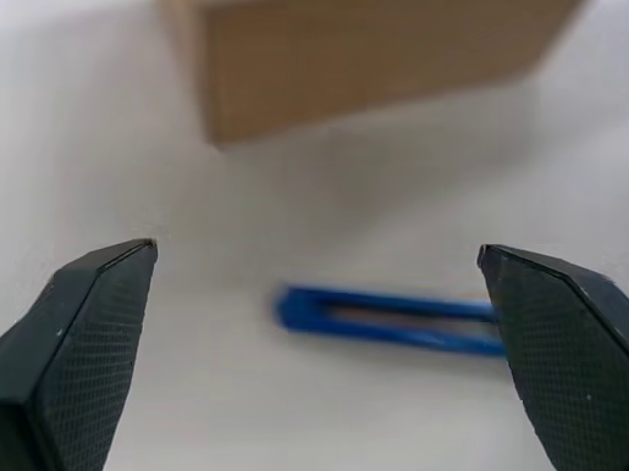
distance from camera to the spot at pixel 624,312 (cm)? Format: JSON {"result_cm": 7.0}
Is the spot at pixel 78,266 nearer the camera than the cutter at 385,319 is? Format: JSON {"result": true}
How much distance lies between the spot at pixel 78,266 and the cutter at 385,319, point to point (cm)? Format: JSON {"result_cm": 9.3}
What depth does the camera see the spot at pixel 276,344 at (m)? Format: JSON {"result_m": 0.137}
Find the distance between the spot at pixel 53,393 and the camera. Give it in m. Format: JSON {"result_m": 0.058}
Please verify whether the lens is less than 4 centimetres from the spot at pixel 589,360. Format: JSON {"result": false}
